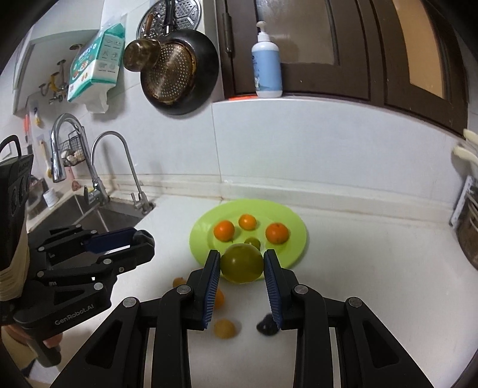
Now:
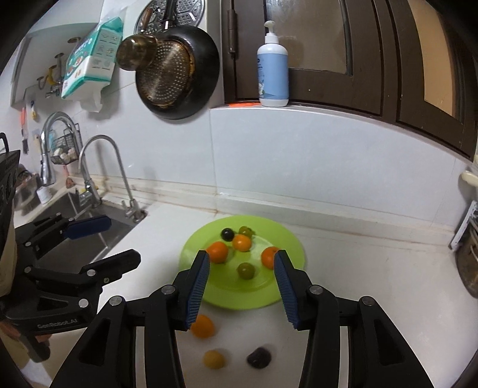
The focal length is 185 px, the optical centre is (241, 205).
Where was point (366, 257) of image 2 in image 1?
[366, 232]
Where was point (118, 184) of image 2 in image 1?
[125, 181]
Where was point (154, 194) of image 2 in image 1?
[161, 187]
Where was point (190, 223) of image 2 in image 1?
[197, 210]
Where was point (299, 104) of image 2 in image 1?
[293, 94]
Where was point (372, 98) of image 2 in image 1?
[360, 84]
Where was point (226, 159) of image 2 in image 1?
[228, 148]
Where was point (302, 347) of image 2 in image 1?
hidden
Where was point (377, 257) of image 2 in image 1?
[377, 232]
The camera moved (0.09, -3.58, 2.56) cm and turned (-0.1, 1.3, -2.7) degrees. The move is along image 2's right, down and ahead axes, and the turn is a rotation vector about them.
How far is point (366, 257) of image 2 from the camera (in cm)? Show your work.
Match in image 1: (366, 232)
Lens distortion: too large to triangulate
Estimated depth ≈ 30.2 cm
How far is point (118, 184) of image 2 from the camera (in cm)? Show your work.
Match in image 1: (125, 181)
Lens distortion: too large to triangulate
Estimated depth ≈ 55.4 cm
